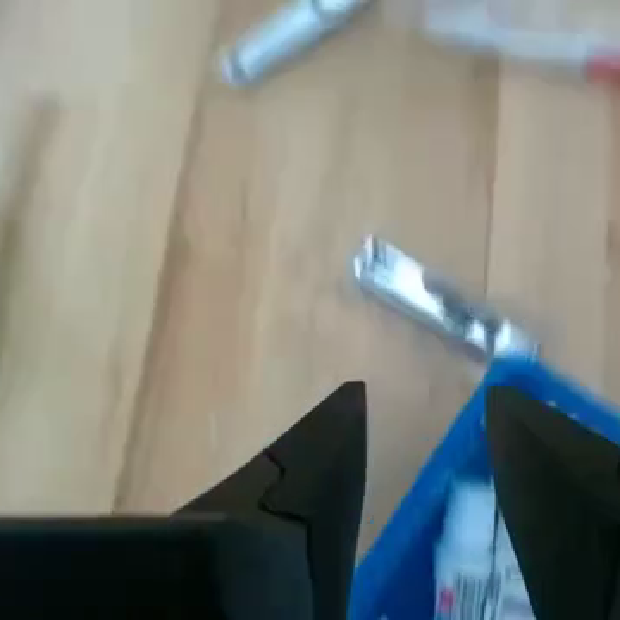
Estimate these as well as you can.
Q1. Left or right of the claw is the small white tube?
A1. left

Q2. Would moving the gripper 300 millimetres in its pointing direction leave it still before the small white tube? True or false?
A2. false

